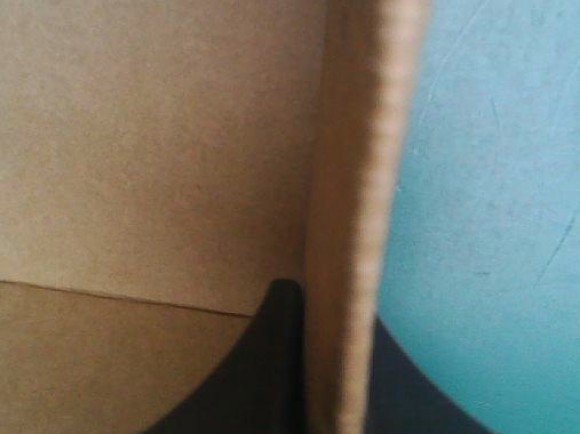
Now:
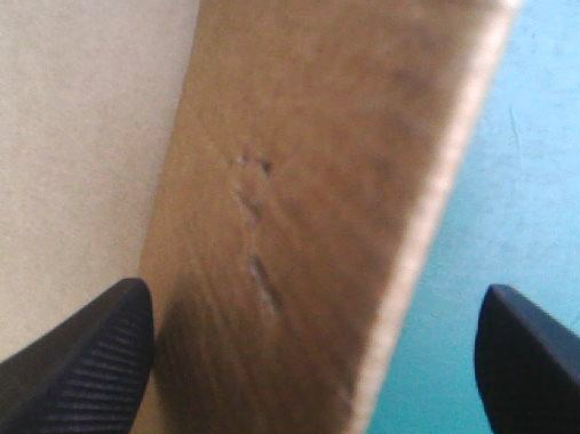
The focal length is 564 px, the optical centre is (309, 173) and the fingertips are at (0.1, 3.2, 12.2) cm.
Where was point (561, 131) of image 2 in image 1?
[531, 117]
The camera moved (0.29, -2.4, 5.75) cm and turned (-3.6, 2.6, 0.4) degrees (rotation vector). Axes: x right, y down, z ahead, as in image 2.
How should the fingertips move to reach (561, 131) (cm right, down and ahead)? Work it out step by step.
In image 1: (531, 117)
Lens distortion: small
Without the rotation = (531, 117) rotated by (3.6, -2.6, -0.4) degrees = (503, 81)
Disparity in x = 503 - 561 = -58 px
Pixels from centre = 503 - 309 = 194 px
Depth = (focal length * move right - pixels from centre * move ahead) / disparity = (564 * 0.29 - 194 * 5.75) / (-58) = (163.56 - 1115.5) / (-58) = -951.94 / (-58) = 16.4 cm
Right of the camera = (x - centre x) * depth / focal length = (561 - 309) * 16.4 / 564 = 7.3 cm
Down from the camera = (y - centre y) * depth / focal length = (131 - 173) * 16.4 / 564 = -1.2 cm
Offset = (right, down, depth) - fingertips = (7.3, -1.2, 16.4) - (0.1, 3.2, 12.2) = (7.2, -4.4, 4.2) cm
Is that point where the fingertips would close? no
